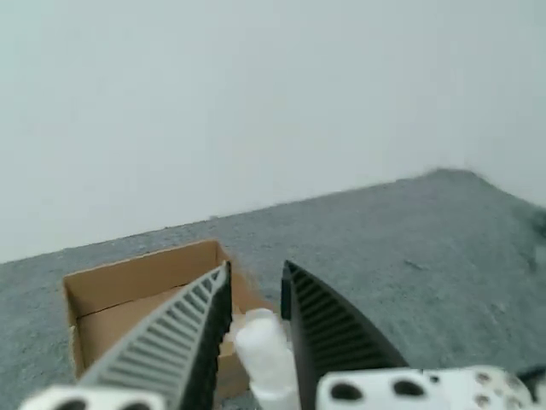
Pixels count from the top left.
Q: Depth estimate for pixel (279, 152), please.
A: Roughly 57.9 centimeters from the viewpoint.
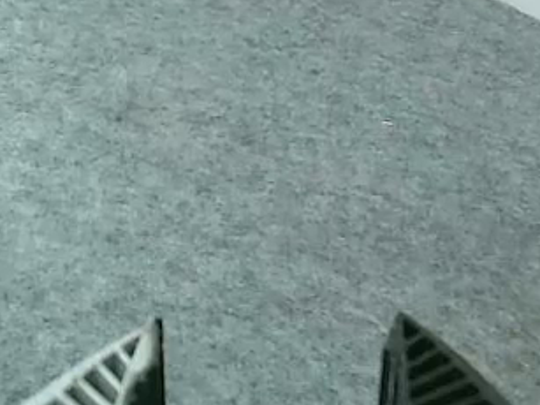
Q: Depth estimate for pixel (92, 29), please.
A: Roughly 38.8 centimeters from the viewpoint.
